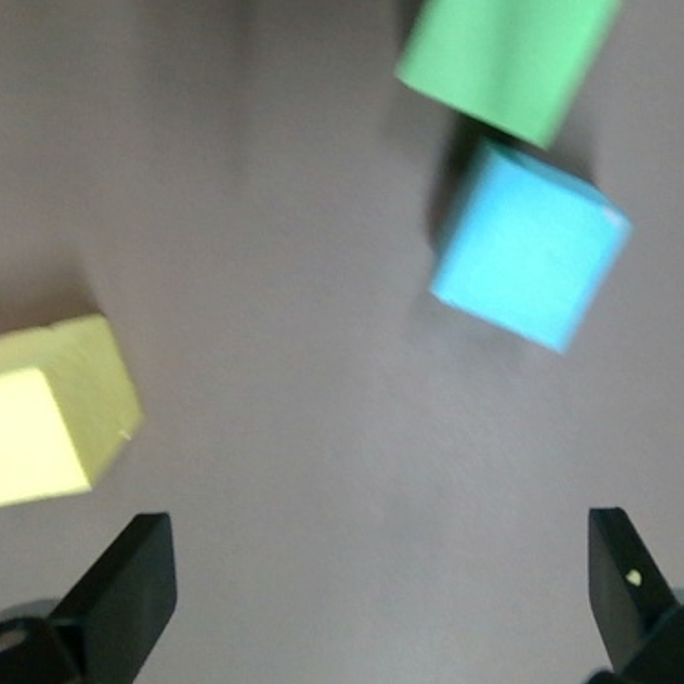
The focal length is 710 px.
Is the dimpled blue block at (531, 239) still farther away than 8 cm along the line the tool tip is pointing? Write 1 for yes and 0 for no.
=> 1
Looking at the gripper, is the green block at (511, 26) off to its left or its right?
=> Right
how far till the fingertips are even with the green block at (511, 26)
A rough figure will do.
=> 11 cm
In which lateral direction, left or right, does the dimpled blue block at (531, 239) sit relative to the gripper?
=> Right
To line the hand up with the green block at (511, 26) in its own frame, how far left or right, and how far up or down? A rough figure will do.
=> 4 cm right / 13 cm up
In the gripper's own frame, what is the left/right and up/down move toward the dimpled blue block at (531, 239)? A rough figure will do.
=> 5 cm right / 5 cm up
